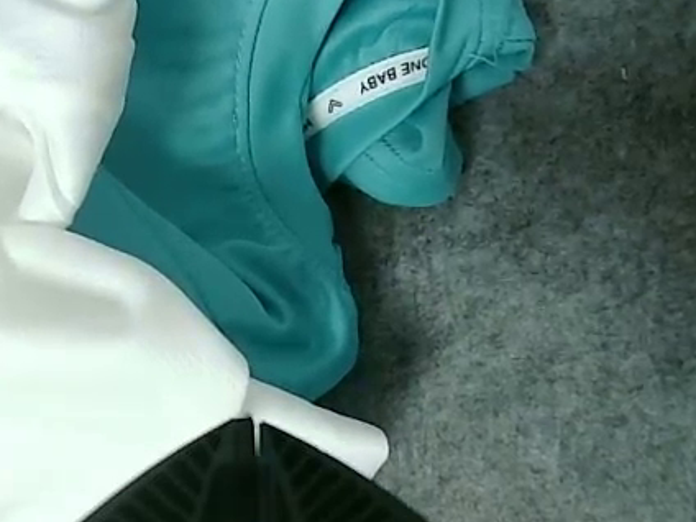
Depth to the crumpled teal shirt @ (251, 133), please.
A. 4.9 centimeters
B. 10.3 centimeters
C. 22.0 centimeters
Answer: C
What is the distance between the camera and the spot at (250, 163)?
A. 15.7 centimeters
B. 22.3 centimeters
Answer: B
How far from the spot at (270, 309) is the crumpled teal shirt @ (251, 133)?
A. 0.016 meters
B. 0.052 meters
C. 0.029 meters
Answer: B
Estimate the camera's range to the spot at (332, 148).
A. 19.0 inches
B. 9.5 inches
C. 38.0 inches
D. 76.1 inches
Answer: B
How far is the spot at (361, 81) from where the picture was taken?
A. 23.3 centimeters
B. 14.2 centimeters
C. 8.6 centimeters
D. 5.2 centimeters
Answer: A
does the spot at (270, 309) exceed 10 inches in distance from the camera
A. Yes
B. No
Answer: B
